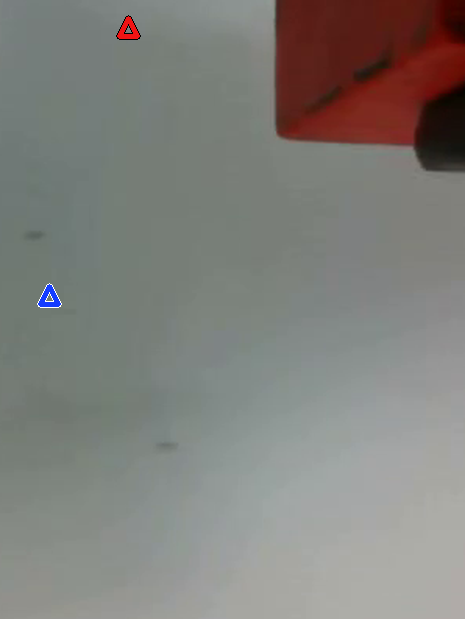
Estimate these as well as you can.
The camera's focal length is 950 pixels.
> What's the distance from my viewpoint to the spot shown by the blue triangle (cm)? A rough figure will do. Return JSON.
{"estimate_cm": 21}
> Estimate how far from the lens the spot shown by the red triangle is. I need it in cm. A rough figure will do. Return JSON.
{"estimate_cm": 22}
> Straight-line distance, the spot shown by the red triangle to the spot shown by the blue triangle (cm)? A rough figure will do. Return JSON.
{"estimate_cm": 7}
